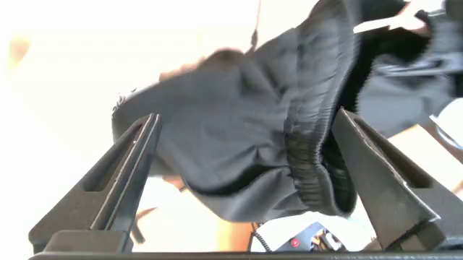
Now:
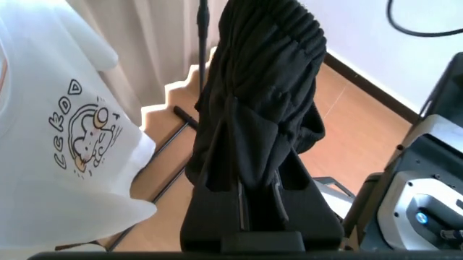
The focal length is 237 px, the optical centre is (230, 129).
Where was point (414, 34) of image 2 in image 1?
out of view
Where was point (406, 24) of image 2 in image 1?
out of view
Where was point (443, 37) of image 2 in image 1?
out of view
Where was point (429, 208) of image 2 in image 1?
out of view
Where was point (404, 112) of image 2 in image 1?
out of view
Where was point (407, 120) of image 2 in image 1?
out of view
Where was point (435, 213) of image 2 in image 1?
out of view
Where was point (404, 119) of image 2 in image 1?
out of view
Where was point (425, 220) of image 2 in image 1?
out of view
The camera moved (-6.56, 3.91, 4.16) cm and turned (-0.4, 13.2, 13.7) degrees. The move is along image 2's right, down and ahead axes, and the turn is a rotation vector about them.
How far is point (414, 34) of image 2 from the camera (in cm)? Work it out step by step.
Same point in image 1: out of view, so can't triangulate
Estimated depth ~ 119.8 cm
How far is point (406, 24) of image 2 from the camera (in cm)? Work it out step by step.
Same point in image 1: out of view, so can't triangulate
Estimated depth ~ 118.9 cm
